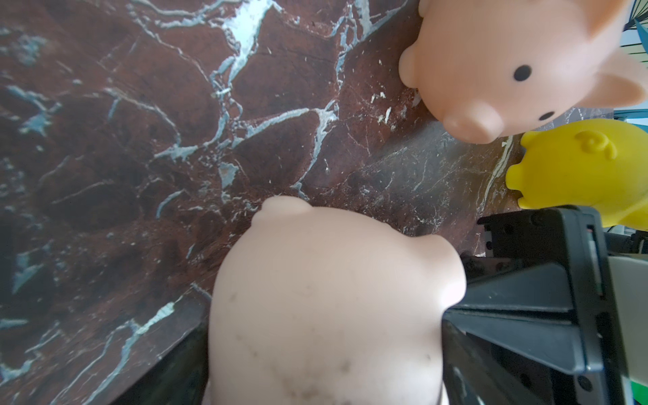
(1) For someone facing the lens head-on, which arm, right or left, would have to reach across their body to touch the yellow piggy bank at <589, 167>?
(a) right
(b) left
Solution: a
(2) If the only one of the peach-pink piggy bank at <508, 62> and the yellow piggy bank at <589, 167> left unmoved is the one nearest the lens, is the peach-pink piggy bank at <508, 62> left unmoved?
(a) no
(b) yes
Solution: b
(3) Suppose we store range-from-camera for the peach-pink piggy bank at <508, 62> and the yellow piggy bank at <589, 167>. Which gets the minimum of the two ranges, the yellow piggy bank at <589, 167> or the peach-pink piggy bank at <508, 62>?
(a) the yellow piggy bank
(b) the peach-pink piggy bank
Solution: b
